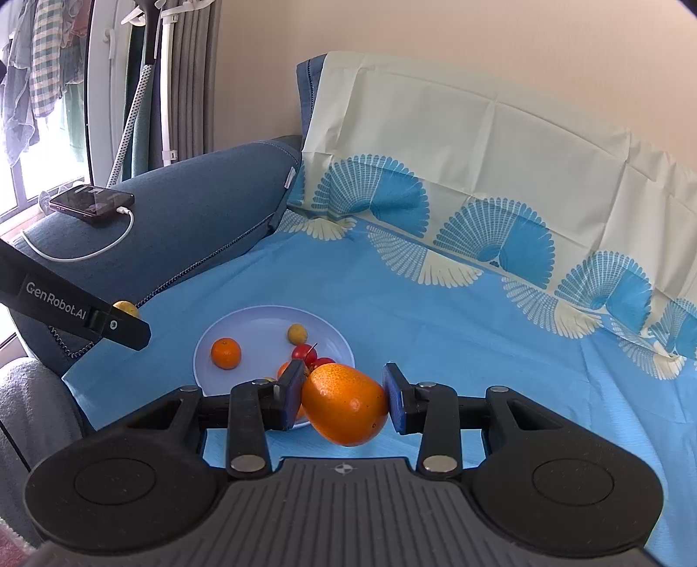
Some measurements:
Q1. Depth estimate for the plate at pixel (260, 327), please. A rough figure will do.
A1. 43 cm.

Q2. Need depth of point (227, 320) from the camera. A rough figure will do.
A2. 41 cm.

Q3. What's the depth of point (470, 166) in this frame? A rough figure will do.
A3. 59 cm.

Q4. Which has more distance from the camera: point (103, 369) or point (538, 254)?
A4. Point (538, 254).

